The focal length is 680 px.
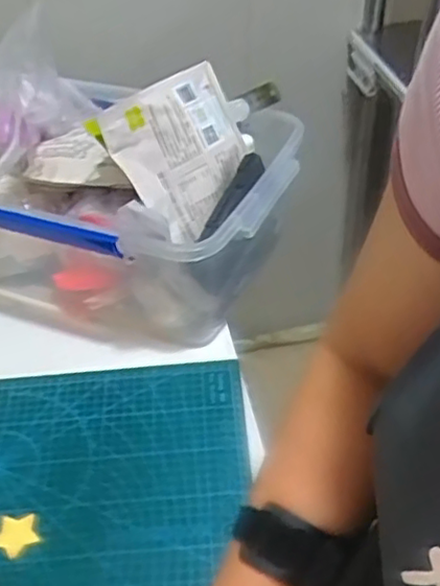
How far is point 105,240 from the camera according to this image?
664 millimetres

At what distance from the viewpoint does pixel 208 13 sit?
1228mm

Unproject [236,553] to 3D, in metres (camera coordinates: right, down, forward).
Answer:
(0.009, 0.147, 0.376)

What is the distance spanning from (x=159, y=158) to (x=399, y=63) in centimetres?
83.0

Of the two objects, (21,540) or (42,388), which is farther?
(42,388)

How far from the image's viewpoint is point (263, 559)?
36.7 centimetres

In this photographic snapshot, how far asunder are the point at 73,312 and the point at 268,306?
1.067 metres

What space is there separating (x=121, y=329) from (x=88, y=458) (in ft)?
0.532

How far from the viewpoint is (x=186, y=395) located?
69.4cm

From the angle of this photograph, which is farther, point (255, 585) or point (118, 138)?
point (118, 138)

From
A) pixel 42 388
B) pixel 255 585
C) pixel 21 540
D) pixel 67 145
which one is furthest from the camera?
pixel 67 145

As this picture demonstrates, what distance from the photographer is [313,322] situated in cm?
190.2

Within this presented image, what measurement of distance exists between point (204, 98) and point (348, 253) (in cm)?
82.1

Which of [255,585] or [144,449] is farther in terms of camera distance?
[144,449]

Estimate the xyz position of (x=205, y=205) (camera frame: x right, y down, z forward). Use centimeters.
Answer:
(-1.6, -9.4, 73.8)

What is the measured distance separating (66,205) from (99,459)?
0.308m

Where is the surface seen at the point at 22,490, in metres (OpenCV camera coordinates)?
(-0.185, 0.185, 0.621)

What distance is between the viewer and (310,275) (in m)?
1.857

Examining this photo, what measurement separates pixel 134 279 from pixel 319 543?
447 mm

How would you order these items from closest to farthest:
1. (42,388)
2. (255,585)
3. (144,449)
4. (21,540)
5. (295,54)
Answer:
(255,585) < (21,540) < (144,449) < (42,388) < (295,54)

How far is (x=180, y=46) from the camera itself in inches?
48.24

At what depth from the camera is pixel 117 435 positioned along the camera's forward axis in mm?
662

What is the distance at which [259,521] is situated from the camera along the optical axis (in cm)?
37.7
